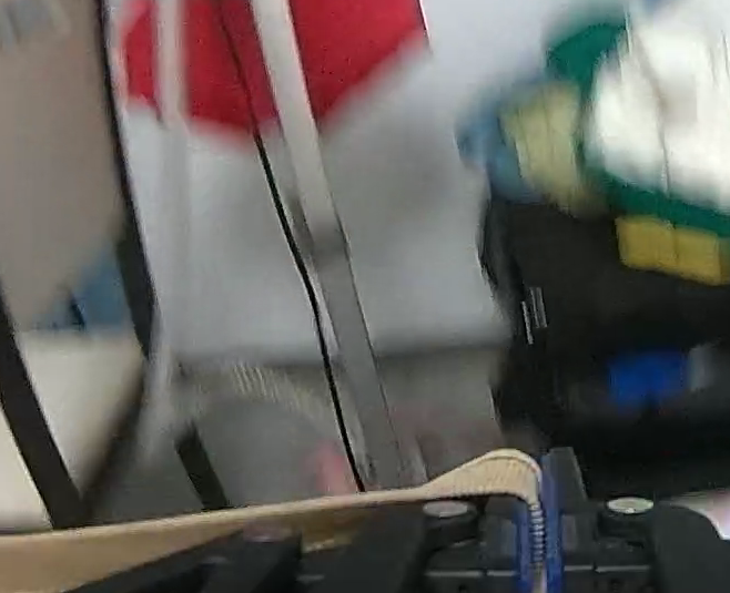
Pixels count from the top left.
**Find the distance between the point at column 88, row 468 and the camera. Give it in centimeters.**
90.1 centimeters.

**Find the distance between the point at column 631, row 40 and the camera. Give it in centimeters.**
90.8 centimeters.

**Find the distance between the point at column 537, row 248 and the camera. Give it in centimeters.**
97.2 centimeters.

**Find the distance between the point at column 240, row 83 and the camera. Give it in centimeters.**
99.2 centimeters.

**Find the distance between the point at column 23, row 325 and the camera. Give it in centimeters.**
78.5 centimeters.

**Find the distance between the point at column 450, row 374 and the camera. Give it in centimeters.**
149.8 centimeters.

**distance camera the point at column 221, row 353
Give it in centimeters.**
161.3 centimeters.

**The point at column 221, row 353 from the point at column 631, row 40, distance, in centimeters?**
101.3 centimeters.

